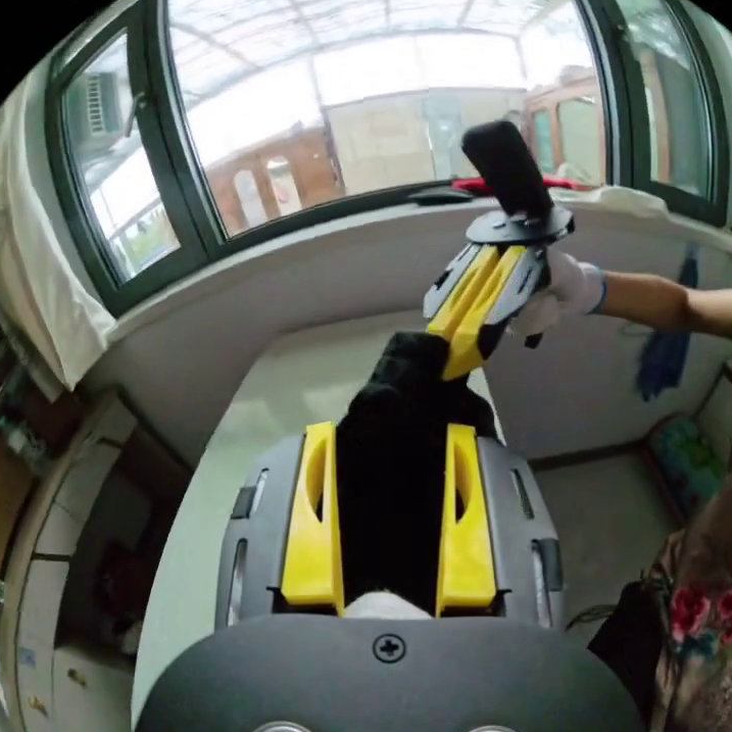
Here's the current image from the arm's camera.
(1) What's the camera depth reading for the point at (x=310, y=585)? Give it in millimetres.
Solution: approx. 54 mm
(2) Would the point at (x=511, y=237) be more than 70 mm from the camera in this shot?
Solution: yes
(3) Can you tell how far the point at (x=235, y=225) is from the camera? Give it in millimetres.
Solution: approx. 976 mm
(4) Identify the one closer to the camera: the point at (x=581, y=339) or the point at (x=546, y=205).
Solution: the point at (x=546, y=205)
(5) Say the depth of the point at (x=444, y=247). Give it in millimetres.
Solution: approx. 586 mm
